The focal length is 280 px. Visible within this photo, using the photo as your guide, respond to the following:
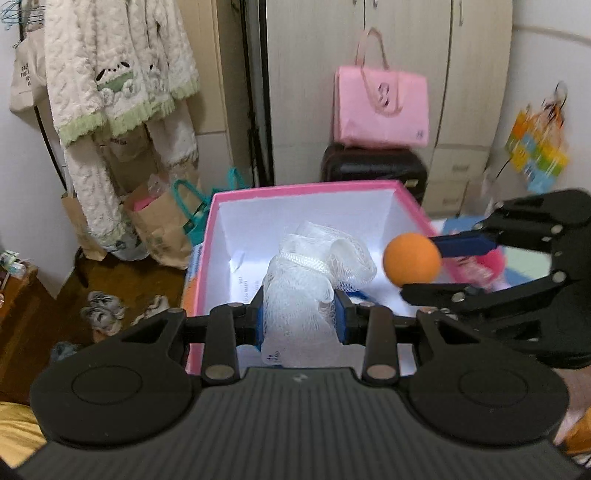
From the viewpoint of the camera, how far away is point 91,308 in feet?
2.963

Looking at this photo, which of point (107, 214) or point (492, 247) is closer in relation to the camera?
point (492, 247)

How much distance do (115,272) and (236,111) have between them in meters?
0.949

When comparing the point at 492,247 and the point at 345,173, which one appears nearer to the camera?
the point at 492,247

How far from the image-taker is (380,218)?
317mm

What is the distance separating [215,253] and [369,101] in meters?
0.760

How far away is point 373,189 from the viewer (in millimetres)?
291

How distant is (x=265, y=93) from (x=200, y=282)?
61.6cm

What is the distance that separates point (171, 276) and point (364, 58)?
1.153m

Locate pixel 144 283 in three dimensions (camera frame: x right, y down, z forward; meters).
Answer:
(-0.681, 0.247, 1.071)

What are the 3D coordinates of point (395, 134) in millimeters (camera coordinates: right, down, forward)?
(316, -305, 824)

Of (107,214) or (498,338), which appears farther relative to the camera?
(107,214)

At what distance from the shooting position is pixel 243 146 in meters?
1.185

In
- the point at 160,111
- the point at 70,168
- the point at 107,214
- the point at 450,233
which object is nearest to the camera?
the point at 450,233

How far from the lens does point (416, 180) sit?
33.63 inches

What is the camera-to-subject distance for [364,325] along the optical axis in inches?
3.84

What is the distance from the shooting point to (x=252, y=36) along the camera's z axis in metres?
0.885

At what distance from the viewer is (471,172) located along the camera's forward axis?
1.117 meters

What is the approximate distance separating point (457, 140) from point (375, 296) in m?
1.034

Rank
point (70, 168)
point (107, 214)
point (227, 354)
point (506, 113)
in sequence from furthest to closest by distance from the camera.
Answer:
point (506, 113) → point (107, 214) → point (70, 168) → point (227, 354)

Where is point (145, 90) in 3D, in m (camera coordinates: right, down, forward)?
(-0.426, -0.383, 0.612)

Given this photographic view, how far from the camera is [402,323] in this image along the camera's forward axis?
3.53 inches

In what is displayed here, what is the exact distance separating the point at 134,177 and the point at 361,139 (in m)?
0.962
